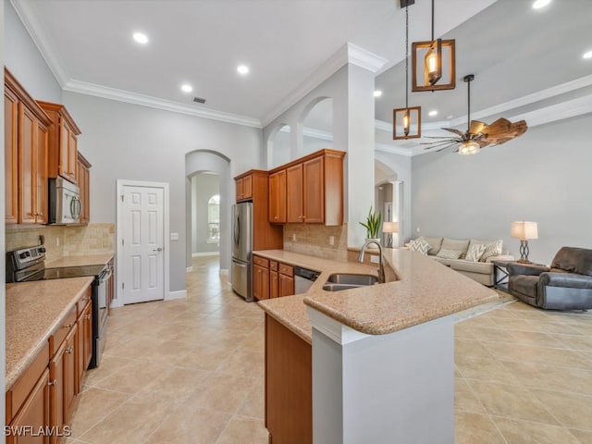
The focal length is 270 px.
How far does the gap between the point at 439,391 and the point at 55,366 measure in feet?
6.57

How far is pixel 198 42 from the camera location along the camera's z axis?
11.0 feet

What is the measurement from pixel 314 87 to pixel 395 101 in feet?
6.36

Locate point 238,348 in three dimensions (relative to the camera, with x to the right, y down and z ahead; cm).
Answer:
(-64, 141, 299)

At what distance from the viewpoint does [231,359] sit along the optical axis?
2756mm

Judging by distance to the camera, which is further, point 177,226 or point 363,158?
point 177,226

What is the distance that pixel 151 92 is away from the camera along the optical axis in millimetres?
4559

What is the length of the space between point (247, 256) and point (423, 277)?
363cm

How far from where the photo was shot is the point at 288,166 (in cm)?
432

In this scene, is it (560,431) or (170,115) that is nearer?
(560,431)

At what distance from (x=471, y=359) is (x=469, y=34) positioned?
3.85m

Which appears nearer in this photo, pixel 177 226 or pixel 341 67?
pixel 341 67

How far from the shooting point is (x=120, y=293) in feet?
14.6

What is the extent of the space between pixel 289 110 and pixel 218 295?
3.71m

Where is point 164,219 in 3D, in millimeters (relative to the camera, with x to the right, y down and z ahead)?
(-2395, -42, 4867)

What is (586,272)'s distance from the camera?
4.08 metres

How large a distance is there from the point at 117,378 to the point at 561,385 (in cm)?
393

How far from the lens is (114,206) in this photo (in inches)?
176

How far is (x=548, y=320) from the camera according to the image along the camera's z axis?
3.79 metres

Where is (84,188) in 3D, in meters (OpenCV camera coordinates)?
(-3.02, -0.48, 3.83)

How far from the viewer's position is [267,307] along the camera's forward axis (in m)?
1.56

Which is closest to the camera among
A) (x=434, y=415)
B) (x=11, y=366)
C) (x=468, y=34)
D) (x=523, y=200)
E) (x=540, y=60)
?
(x=11, y=366)

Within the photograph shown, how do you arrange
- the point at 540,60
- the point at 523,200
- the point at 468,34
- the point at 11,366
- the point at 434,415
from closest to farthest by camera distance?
the point at 11,366 → the point at 434,415 → the point at 468,34 → the point at 540,60 → the point at 523,200
